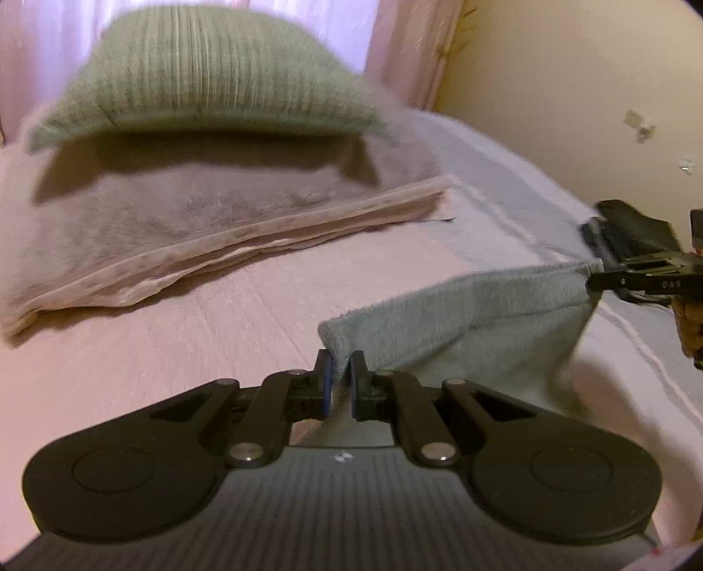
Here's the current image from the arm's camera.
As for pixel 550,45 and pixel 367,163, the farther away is pixel 550,45.
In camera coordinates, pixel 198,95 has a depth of 29 centimeters.
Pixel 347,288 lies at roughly 39 centimeters from the camera.
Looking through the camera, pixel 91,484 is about 4 centimeters away.
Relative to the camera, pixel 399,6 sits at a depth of 101 centimeters.
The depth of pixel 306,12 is 93 centimeters.
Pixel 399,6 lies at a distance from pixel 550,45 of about 79 centimeters.
